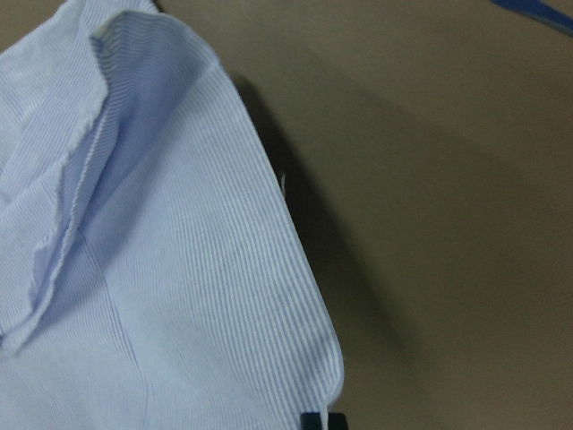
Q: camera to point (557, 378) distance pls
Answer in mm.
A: 201 mm
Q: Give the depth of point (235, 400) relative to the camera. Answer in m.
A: 0.205 m
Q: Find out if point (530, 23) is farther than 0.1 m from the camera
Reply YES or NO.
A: YES
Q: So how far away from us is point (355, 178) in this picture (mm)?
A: 225 mm
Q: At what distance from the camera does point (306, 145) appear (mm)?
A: 232 mm
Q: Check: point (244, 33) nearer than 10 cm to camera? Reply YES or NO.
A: NO
